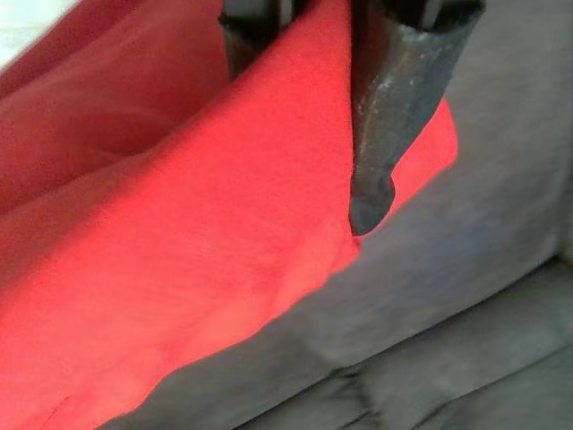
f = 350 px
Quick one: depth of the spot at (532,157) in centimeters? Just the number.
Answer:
42.8
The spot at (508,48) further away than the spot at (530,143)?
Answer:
No
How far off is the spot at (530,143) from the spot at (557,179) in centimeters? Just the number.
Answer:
10.1
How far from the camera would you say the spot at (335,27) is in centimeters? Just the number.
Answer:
5.2
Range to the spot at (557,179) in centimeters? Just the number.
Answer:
47.2
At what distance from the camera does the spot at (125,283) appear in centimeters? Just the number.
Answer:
6.1
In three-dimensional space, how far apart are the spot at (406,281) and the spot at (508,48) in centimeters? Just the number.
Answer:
31.6
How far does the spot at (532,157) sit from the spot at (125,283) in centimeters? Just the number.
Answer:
50.0
